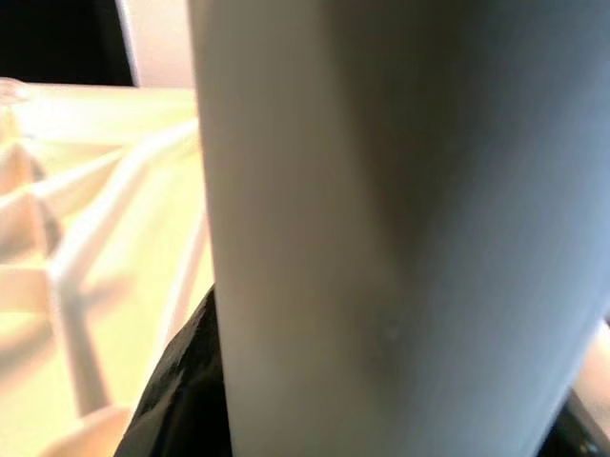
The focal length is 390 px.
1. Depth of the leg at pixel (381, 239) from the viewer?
44 millimeters
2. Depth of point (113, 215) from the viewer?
264 millimeters
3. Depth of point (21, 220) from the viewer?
245 millimeters
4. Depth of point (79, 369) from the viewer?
158 millimeters
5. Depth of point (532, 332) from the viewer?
50 millimeters
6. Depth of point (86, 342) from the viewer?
172 millimeters
